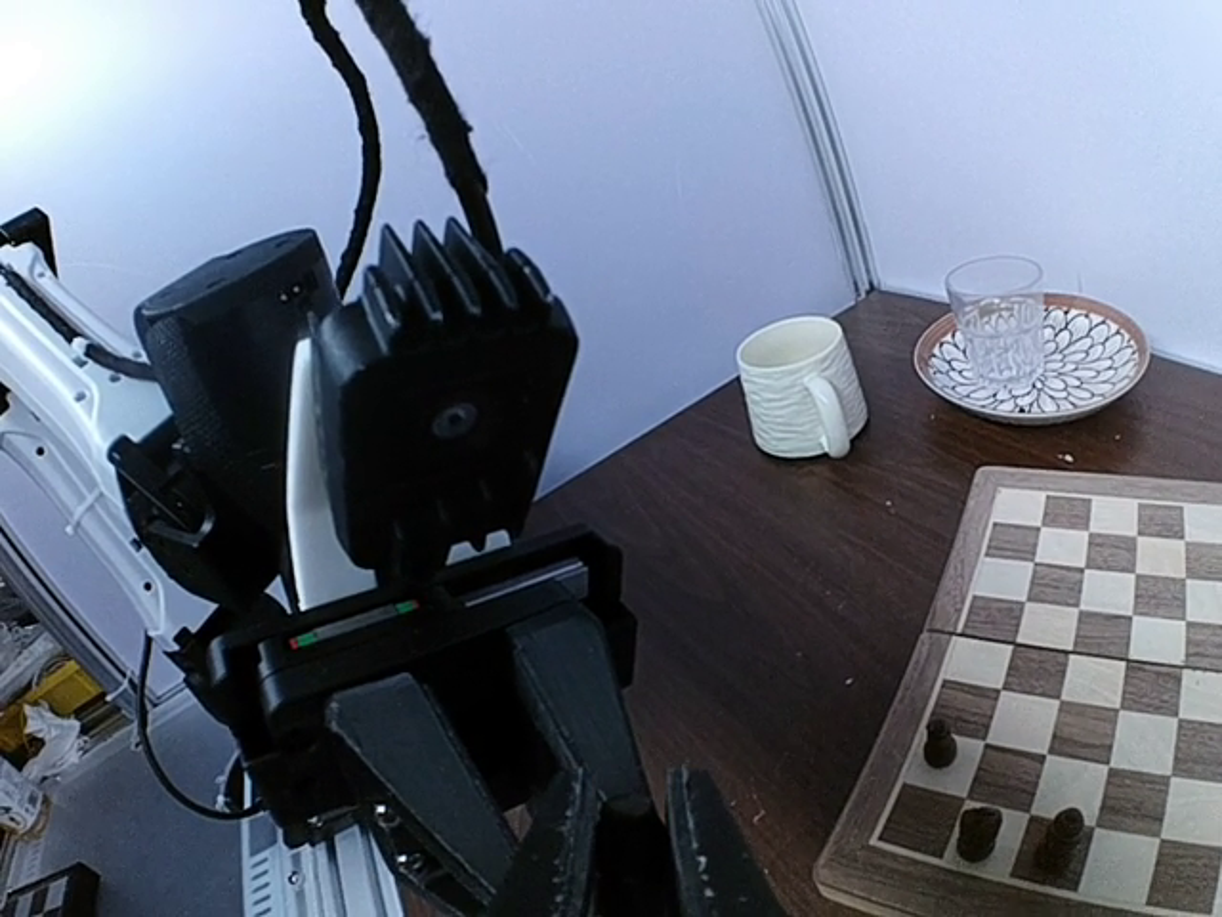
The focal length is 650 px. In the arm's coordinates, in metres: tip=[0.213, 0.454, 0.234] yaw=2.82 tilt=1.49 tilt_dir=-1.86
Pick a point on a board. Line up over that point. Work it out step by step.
Board: at (961, 574)
Where the gripper would land: (645, 817)
Error right in the picture ≈ 0.128 m
Error up in the picture ≈ 0.201 m
Picture right, in the arm's axes = (cos(yaw), sin(yaw)) = (cos(2.82), sin(2.82)) = (-0.949, 0.316)
Picture up, in the arm's axes = (-sin(yaw), cos(yaw)) = (-0.316, -0.949)
Move = error right · picture right + error up · picture up = 0.128 · (-0.949, 0.316) + 0.201 · (-0.316, -0.949) = (-0.185, -0.150) m
Goal = tip + move = (0.213, 0.454) + (-0.185, -0.150) = (0.028, 0.304) m
Distance to move = √((-0.185)² + (-0.150)²) = 0.238 m
Lined up before moving (within 0.02 m)? 0.238 ≥ 0.02, so no
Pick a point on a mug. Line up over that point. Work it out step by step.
Mug: at (802, 386)
Where the gripper would land: (645, 817)
Error right in the picture ≈ 0.091 m
Error up in the picture ≈ 0.390 m
Picture right, in the arm's axes = (cos(yaw), sin(yaw)) = (cos(2.82), sin(2.82)) = (-0.949, 0.316)
Picture up, in the arm's axes = (-sin(yaw), cos(yaw)) = (-0.316, -0.949)
Move = error right · picture right + error up · picture up = 0.091 · (-0.949, 0.316) + 0.390 · (-0.316, -0.949) = (-0.210, -0.341) m
Goal = tip + move = (0.213, 0.454) + (-0.210, -0.341) = (0.003, 0.113) m
Distance to move = √((-0.210)² + (-0.341)²) = 0.400 m
Lined up before moving (within 0.02 m)? 0.400 ≥ 0.02, so no
